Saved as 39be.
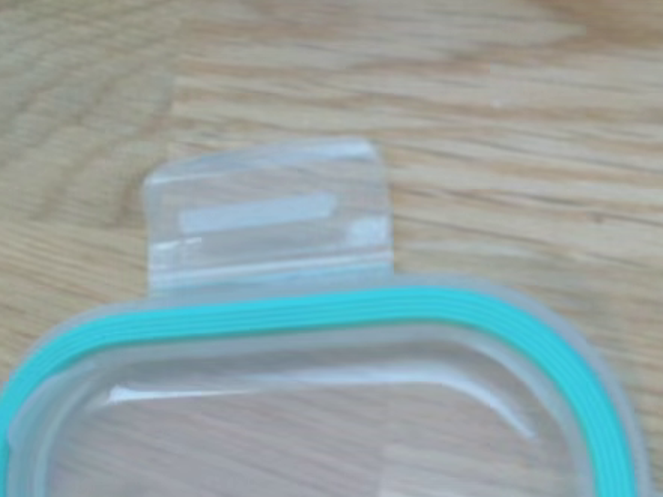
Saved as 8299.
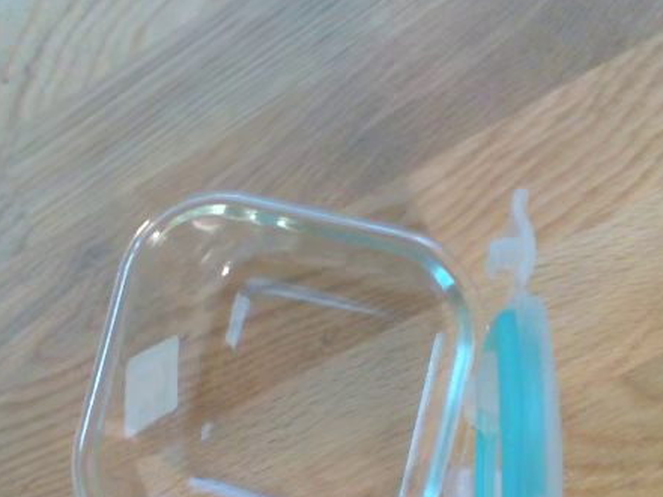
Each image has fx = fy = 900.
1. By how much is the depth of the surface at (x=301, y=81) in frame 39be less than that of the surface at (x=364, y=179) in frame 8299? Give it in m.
0.171
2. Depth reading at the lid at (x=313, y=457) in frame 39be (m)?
0.169
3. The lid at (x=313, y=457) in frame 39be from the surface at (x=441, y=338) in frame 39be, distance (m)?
0.033
